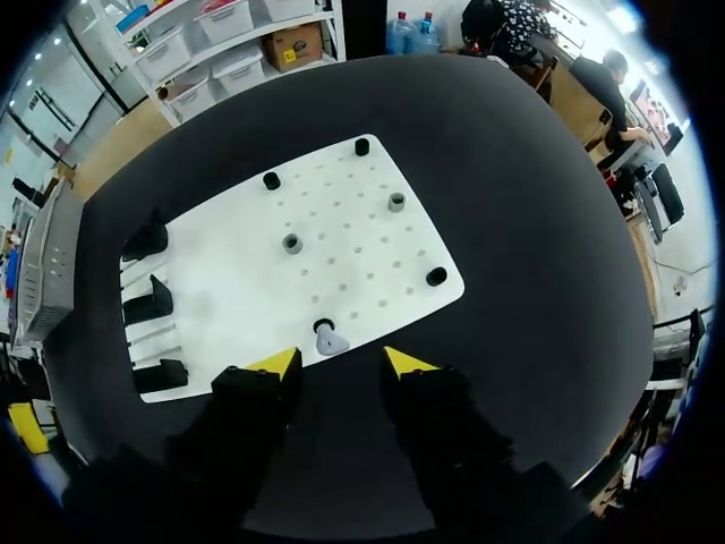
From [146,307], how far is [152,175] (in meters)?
0.190

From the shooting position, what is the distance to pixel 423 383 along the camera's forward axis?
0.081 metres

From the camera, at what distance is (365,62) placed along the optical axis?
246 millimetres

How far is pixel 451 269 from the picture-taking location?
6.23 inches

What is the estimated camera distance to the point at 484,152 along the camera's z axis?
0.193 metres

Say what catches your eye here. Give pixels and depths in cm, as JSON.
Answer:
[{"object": "lavender earbud", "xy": [331, 338], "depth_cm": 12.0}]

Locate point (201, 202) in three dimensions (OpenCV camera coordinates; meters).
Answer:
(-0.141, -0.060, 0.193)

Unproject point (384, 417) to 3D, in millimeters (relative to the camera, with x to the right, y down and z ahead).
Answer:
(24, 104, 138)

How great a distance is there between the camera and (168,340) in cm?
15.1

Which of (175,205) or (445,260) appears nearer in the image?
(445,260)

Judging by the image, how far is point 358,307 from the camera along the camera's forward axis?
0.155 m

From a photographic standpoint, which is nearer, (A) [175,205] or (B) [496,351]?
(B) [496,351]

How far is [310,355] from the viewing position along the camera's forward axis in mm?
149

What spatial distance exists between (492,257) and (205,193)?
26.1cm

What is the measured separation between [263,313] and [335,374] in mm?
65

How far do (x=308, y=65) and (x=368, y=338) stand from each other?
1709 millimetres

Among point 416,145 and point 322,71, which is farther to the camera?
point 322,71

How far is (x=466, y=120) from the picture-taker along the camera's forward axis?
206mm
